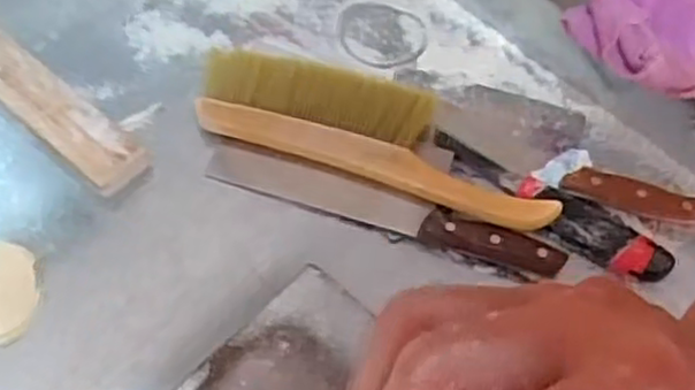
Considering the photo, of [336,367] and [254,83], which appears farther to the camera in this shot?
[254,83]

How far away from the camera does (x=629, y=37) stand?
0.702 m

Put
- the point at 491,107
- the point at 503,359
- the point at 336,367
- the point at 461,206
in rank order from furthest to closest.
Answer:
the point at 491,107 > the point at 461,206 > the point at 336,367 > the point at 503,359

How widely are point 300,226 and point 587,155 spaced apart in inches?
10.67

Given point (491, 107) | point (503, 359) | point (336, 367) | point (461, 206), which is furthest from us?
point (491, 107)

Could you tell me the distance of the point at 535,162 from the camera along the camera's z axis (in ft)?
2.513

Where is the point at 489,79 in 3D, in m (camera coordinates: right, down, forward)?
(0.145, -0.118, 0.829)

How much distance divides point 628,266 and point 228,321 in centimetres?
34.6

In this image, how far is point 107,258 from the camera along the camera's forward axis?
723 millimetres

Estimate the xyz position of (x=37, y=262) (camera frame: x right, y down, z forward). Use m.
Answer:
(-0.264, 0.057, 0.718)

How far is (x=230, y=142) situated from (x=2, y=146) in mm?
215

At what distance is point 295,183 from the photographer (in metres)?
0.758

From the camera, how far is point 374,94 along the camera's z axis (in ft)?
2.570

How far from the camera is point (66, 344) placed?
0.688 metres

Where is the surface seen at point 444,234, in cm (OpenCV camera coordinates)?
(8.6, 3.3, 72.2)

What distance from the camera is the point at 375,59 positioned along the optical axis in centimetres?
84.3

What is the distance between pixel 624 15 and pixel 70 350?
0.554m

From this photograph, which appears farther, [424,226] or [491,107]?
[491,107]

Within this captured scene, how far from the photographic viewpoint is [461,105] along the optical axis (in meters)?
0.804

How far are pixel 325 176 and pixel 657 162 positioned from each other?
323 millimetres

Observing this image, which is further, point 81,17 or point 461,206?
point 81,17

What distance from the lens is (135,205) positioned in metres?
0.753

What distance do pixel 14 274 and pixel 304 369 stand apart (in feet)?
0.853
